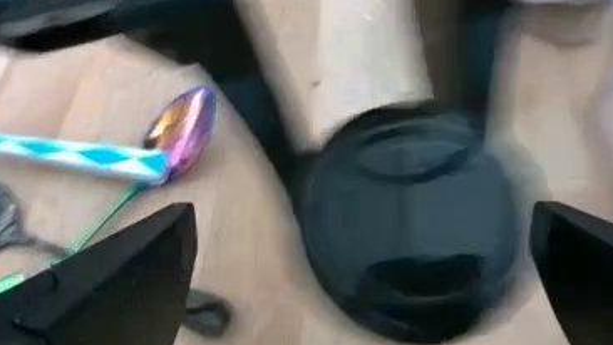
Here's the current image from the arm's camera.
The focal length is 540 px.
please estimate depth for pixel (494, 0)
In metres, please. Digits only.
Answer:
0.119
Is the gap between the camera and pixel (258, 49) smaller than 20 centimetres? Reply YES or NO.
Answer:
YES
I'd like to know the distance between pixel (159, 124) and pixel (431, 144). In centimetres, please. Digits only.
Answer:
21.0
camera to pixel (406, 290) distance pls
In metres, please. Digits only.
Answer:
0.093
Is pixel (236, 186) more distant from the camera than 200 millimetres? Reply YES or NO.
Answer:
YES
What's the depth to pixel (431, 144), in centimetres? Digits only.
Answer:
9.9
